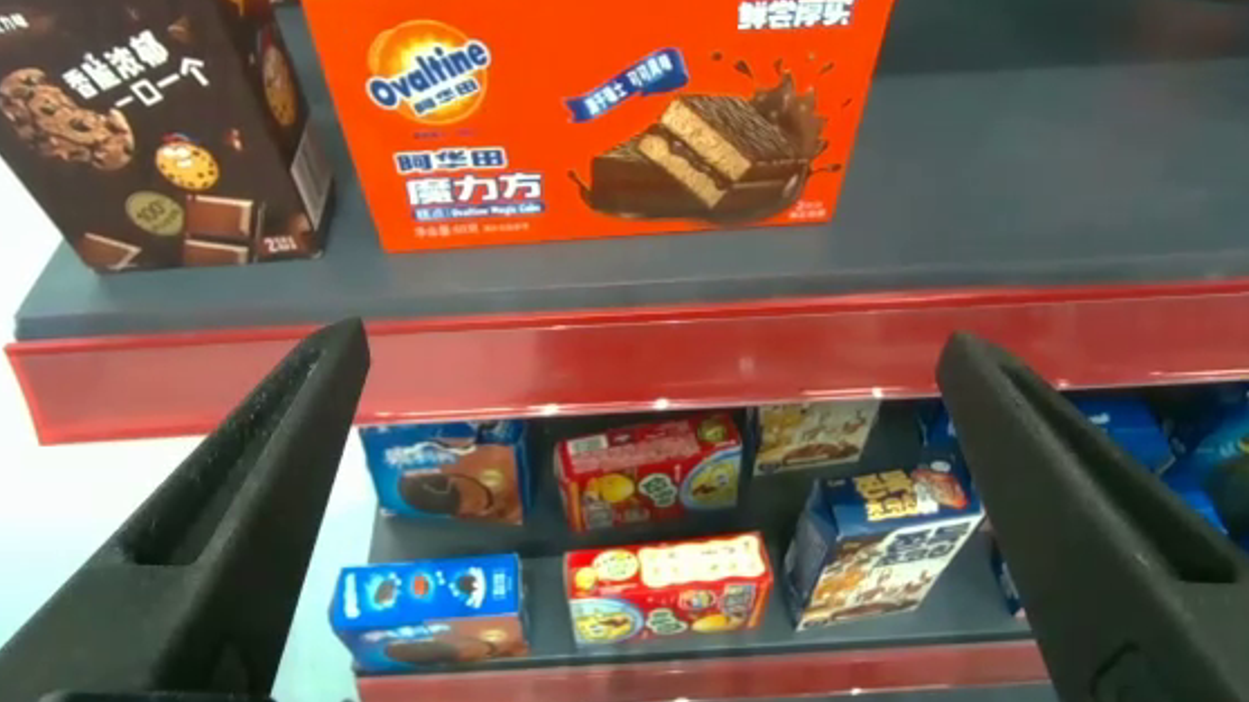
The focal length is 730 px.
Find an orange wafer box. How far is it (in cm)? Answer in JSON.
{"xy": [595, 104], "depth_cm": 22.5}
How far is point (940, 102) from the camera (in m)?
0.312
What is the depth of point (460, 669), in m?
0.535
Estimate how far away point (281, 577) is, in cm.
9.5
